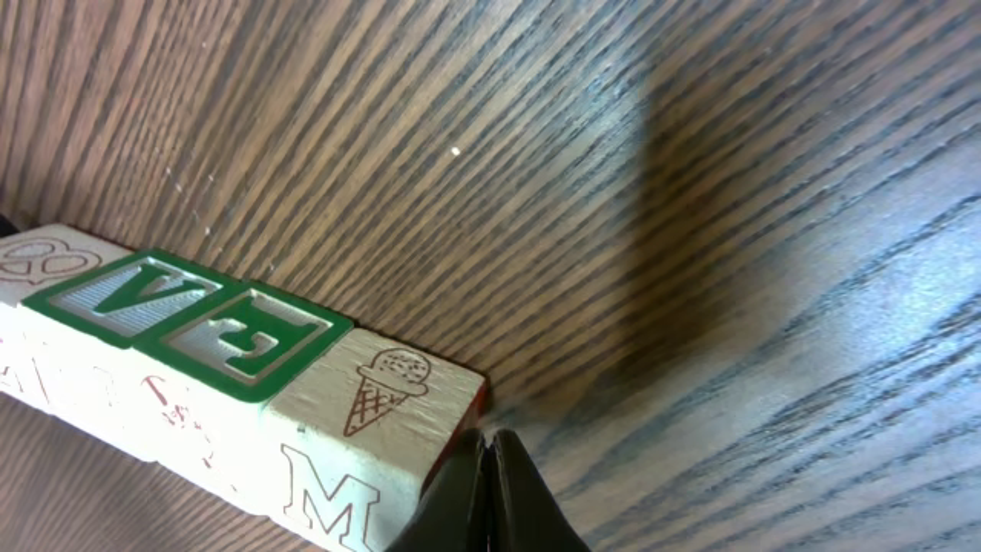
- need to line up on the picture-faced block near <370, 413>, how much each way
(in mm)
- left: 20 millimetres, up: 12 millimetres
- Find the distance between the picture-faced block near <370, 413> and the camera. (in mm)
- 88 millimetres
